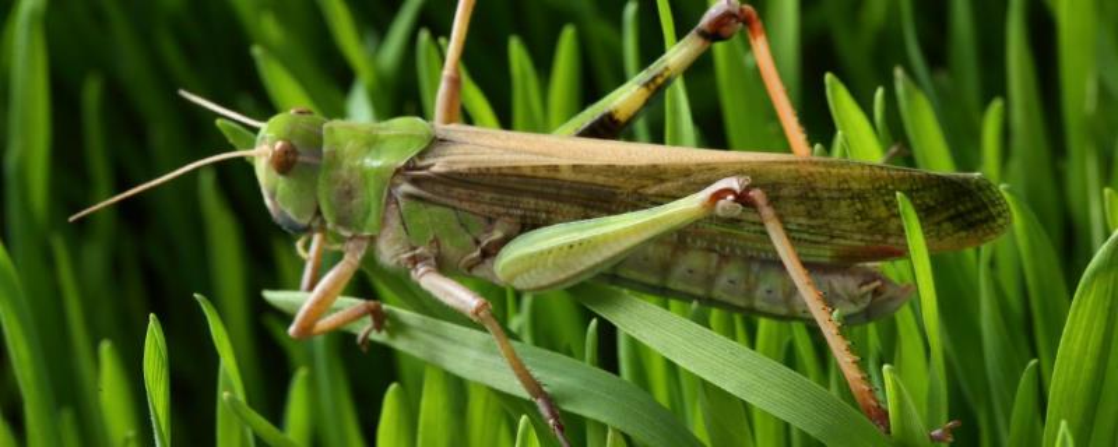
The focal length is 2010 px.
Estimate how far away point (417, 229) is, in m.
0.194
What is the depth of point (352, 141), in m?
0.195
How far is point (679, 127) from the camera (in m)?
0.192
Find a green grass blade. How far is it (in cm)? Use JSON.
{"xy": [925, 310], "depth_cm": 15.7}
